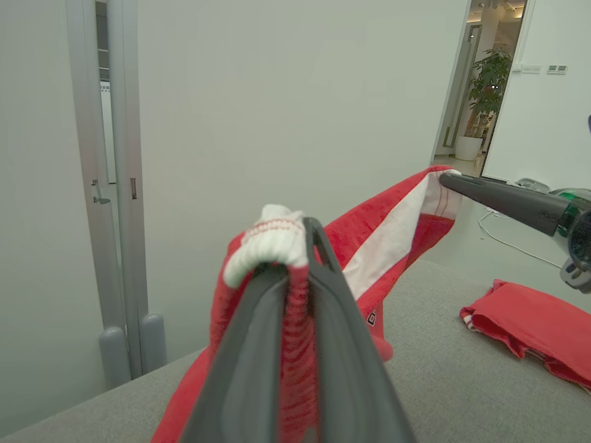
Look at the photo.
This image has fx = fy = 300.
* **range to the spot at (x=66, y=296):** 457 mm
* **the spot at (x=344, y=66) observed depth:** 676 mm
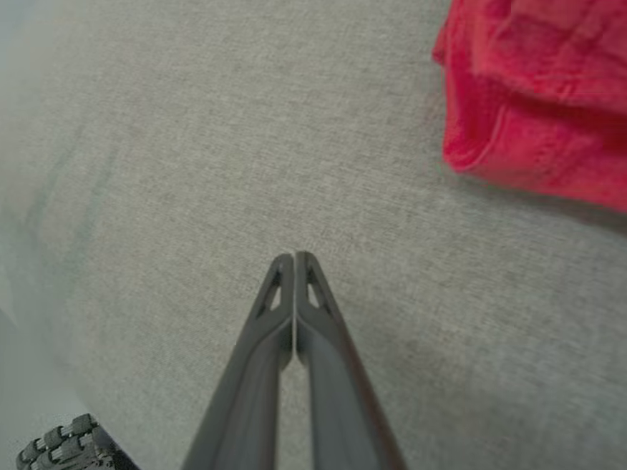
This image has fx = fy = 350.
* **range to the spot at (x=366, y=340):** 130 mm
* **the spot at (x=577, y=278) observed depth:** 112 mm
